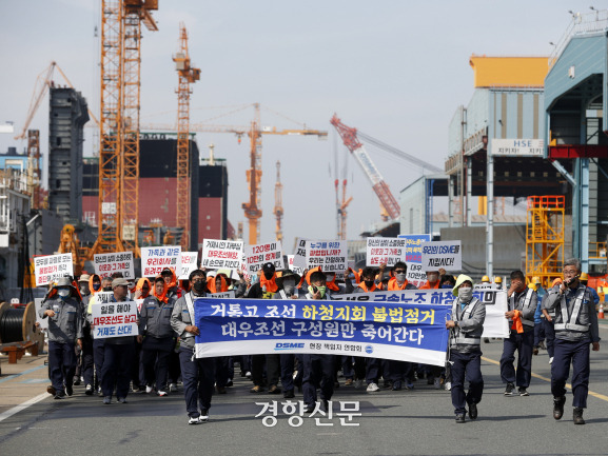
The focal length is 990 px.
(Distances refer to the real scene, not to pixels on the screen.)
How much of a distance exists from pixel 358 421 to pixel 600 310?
4228 cm

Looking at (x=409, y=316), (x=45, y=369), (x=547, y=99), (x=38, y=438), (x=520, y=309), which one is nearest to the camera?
(x=38, y=438)

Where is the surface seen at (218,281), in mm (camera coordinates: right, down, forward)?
(-1415, 891, 16366)

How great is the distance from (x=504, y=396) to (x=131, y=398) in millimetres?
5588

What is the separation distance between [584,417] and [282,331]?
3902 millimetres

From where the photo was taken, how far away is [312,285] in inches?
527

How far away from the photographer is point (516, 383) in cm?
1470

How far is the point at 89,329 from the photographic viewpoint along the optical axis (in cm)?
1520

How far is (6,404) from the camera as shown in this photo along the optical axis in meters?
14.1

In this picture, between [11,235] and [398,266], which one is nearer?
[398,266]

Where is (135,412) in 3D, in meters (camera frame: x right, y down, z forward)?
(-2.23, 2.44, 13.08)

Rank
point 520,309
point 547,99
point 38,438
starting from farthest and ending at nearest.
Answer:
1. point 547,99
2. point 520,309
3. point 38,438

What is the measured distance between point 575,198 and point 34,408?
2273 inches

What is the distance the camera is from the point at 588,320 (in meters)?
11.7

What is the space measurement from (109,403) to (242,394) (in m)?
2.18

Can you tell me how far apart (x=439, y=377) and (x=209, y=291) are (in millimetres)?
4089

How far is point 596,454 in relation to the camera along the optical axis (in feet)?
30.6

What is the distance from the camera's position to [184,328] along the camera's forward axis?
39.6 ft

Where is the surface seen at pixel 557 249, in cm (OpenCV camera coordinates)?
(1672, 139, 6492)

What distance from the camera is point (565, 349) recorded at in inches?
462

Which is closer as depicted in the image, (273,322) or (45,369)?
(273,322)

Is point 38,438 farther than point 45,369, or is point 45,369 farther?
point 45,369

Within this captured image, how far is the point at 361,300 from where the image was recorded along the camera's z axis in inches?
541
